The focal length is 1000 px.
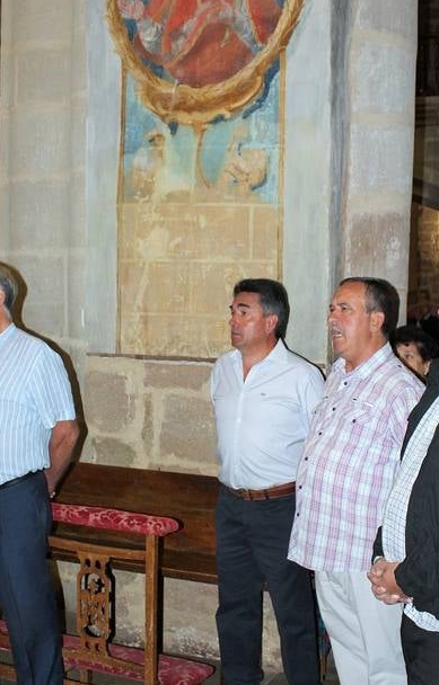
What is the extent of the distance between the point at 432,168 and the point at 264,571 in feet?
38.1

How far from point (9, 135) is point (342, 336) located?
8.39 ft

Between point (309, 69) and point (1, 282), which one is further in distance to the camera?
point (309, 69)

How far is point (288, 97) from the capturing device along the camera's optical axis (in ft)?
14.1

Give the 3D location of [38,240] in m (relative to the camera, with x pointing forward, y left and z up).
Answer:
(5.01, 0.90, 0.51)

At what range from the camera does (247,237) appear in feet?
14.5

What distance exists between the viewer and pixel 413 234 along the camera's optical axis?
1615 centimetres

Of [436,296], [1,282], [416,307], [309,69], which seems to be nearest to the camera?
[1,282]

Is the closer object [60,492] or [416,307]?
[60,492]

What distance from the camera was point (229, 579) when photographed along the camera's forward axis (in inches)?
148

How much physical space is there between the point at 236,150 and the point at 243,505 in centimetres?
163

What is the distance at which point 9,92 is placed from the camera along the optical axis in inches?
198

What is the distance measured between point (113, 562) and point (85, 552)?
0.45 m

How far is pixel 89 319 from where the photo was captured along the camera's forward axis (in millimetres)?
4839

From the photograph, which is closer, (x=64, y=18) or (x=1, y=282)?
(x=1, y=282)

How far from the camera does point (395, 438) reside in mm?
3135

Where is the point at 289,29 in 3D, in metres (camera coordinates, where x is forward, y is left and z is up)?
(4.28, -0.30, 1.36)

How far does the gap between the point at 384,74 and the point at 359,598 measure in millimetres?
2347

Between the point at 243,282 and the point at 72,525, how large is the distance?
1.47m

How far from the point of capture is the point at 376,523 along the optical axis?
3.14m

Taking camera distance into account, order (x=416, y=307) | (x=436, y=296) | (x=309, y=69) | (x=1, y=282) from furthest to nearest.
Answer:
(x=436, y=296) → (x=416, y=307) → (x=309, y=69) → (x=1, y=282)

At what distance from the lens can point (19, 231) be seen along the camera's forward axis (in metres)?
5.06

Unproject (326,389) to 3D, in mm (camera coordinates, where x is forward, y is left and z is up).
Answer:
(3406, -367, -160)
